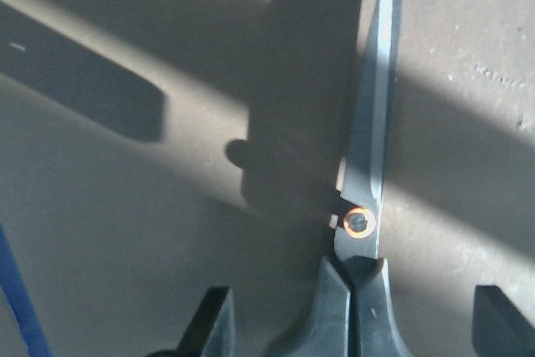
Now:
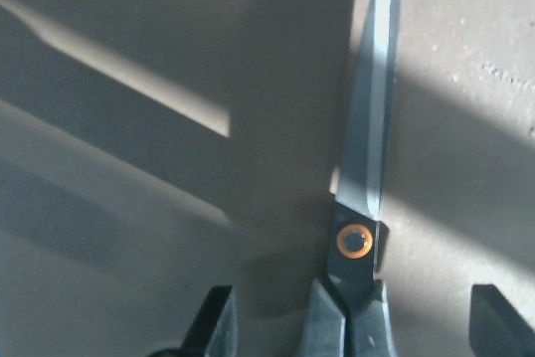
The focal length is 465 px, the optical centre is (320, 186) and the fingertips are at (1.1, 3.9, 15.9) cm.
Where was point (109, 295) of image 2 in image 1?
[140, 271]
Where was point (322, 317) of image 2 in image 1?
[330, 291]
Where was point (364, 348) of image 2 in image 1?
[367, 319]
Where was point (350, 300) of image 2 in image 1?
[355, 276]
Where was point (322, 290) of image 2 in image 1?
[330, 267]
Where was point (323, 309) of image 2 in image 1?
[331, 284]
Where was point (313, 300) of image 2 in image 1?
[322, 275]
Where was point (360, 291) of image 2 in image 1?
[364, 268]
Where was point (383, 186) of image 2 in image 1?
[385, 175]
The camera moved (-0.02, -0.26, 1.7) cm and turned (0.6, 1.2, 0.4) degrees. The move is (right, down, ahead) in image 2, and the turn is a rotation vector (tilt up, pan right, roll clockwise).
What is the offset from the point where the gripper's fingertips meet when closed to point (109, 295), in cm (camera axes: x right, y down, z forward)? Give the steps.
Match in image 1: (140, 271)
Lens distortion: small
With the camera's turn undone = (140, 271) rotated by (-0.6, -1.2, -0.4) degrees = (129, 278)
Shift in x = 129 - 109 = 20 px
Pixels from centre = 129 - 320 = -191 px
Depth = (focal length * move right - pixels from centre * move ahead) / shift = (465 * (-0.02) - (-191) * 1.7) / 20 = (-9.3 - (-324.7)) / 20 = 315.4 / 20 = 15.8 cm
Right of the camera = (x - centre x) * depth / focal length = (109 - 320) * 15.8 / 465 = -7.2 cm
Down from the camera = (y - centre y) * depth / focal length = (295 - 186) * 15.8 / 465 = 3.7 cm
Offset = (right, down, depth) - fingertips = (-7.2, 3.7, 15.8) - (1.1, 3.9, 15.9) = (-8.3, -0.2, -0.1) cm
Is that point where the fingertips would close? no
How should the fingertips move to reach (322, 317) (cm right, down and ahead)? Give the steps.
Match in image 1: (330, 291)
Lens distortion: small
With the camera's turn undone = (330, 291) rotated by (-0.6, -1.2, -0.4) degrees = (321, 296)
Shift in y = 296 - 317 = -21 px
Pixels from centre = 296 - 186 = 110 px
Depth = (focal length * move down - pixels from centre * move ahead) / shift = (465 * (-0.26) - 110 * 1.7) / (-21) = (-120.9 - 187) / (-21) = -307.9 / (-21) = 14.7 cm
Right of the camera = (x - centre x) * depth / focal length = (322 - 320) * 14.7 / 465 = 0.1 cm
Down from the camera = (y - centre y) * depth / focal length = (317 - 186) * 14.7 / 465 = 4.1 cm
Offset = (right, down, depth) - fingertips = (0.1, 4.1, 14.7) - (1.1, 3.9, 15.9) = (-1.0, 0.2, -1.2) cm
Is that point where the fingertips would close? yes
